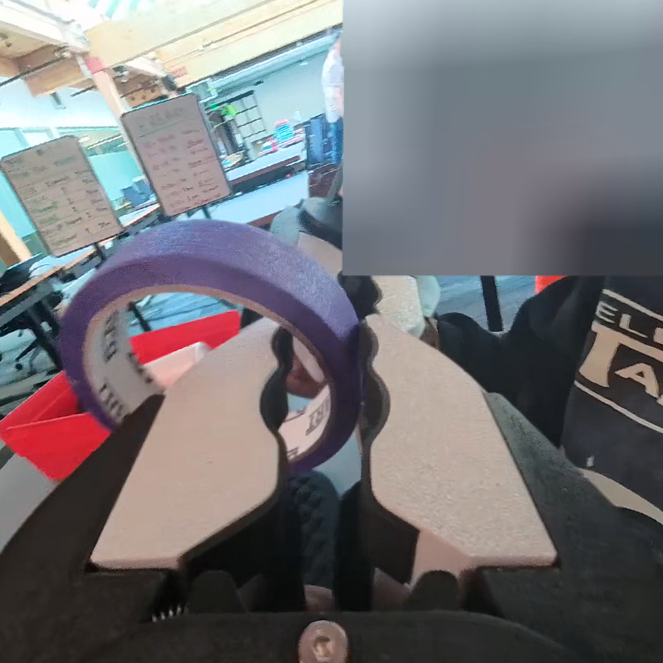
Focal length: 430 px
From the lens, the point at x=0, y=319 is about 2401mm away.
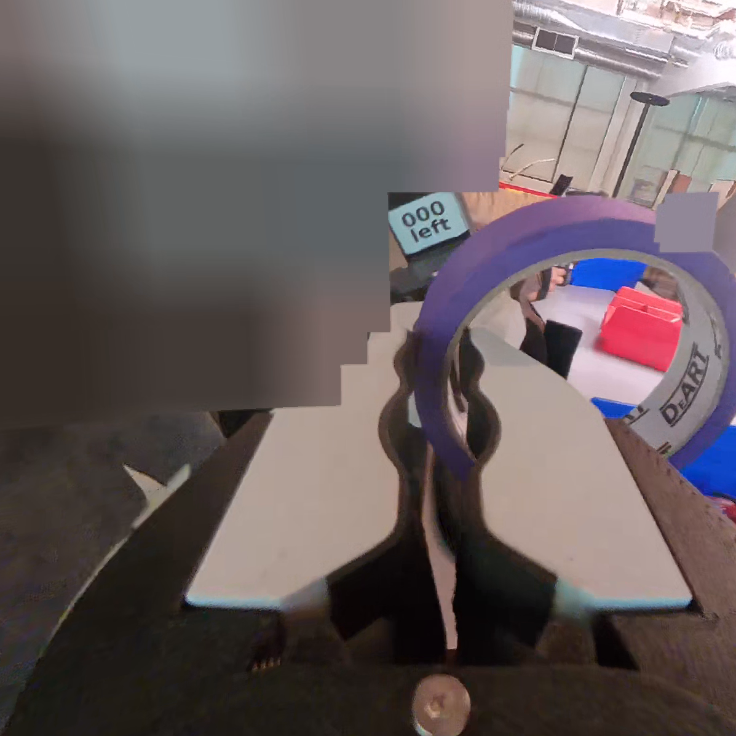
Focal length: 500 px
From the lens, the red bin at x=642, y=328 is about 891mm away.
